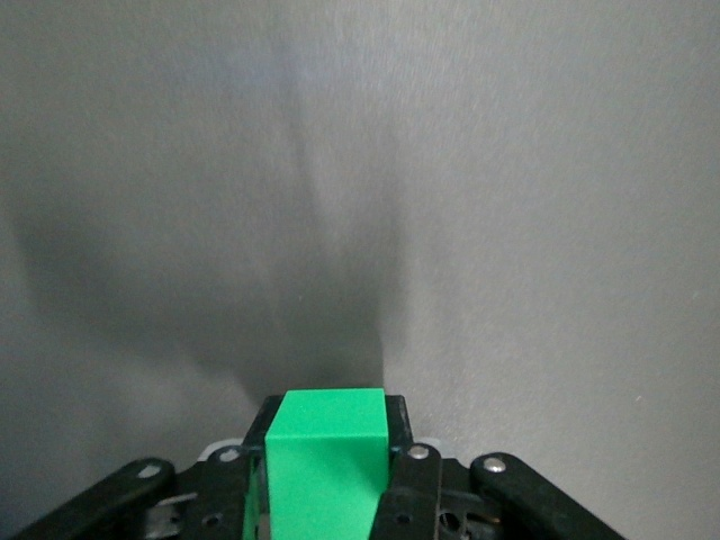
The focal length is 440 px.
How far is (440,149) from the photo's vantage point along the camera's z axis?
0.17 meters

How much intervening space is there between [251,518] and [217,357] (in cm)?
7.9

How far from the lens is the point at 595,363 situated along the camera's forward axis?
0.607ft

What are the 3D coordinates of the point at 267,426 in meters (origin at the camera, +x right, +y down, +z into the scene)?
(-0.030, 0.047, 0.135)

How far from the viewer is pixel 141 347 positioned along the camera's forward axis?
17.1cm

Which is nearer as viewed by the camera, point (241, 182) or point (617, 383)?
point (241, 182)

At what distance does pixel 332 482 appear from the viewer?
0.401ft

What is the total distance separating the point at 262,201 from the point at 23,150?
0.285ft

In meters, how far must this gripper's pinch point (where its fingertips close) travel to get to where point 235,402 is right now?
0.04

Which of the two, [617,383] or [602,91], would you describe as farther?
[617,383]

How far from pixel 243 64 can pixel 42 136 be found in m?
0.08

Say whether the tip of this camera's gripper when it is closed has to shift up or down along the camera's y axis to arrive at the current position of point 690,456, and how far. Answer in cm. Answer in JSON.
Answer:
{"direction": "down", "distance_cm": 2.0}

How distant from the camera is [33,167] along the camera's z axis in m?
0.16

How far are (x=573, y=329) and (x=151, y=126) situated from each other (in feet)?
0.60

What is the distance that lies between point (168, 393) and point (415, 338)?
0.10 meters

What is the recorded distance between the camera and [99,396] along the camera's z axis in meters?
0.17

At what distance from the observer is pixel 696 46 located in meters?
0.17

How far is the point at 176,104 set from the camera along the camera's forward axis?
0.514ft

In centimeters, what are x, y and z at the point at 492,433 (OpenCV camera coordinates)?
(5.5, 6.8, 18.7)

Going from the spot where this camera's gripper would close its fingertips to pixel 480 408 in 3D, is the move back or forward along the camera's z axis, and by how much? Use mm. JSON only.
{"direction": "forward", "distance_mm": 20}

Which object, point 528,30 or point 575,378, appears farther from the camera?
point 575,378

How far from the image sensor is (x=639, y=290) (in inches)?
7.12

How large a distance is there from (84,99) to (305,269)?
0.10 meters

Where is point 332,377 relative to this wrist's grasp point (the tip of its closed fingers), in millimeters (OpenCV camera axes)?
(-2, -20, 14)

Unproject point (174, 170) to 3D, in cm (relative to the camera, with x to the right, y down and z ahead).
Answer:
(-7.0, -3.9, 16.1)
